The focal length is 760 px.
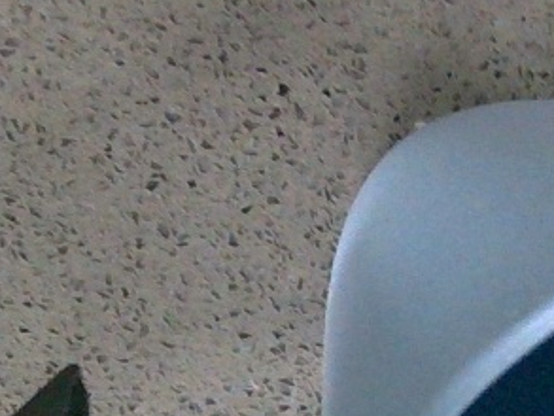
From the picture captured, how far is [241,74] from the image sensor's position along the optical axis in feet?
0.553

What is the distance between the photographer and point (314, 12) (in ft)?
0.546

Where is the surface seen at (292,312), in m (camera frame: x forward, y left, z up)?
(0.173, -0.003, -0.024)

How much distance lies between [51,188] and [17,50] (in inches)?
1.27

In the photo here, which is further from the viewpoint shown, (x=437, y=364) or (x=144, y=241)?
(x=144, y=241)

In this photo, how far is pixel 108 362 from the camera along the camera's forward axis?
0.579 feet

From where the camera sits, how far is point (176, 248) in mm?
173

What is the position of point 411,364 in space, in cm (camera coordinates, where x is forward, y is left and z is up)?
(7.5, -1.3, -1.5)

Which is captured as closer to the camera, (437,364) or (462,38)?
(437,364)

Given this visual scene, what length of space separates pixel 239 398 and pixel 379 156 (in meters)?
0.065

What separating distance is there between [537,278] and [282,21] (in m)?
0.112

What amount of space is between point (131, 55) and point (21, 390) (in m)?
0.084

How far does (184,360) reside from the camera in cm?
17.5

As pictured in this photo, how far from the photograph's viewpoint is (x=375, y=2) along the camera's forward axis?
6.51 inches

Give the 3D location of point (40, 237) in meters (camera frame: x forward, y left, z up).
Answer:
(0.175, 0.056, -0.007)

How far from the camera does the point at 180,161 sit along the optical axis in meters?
0.171

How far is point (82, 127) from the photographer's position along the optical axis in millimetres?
172

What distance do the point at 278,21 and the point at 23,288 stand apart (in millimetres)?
85

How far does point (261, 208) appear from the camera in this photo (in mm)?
171

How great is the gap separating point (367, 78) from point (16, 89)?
80 mm
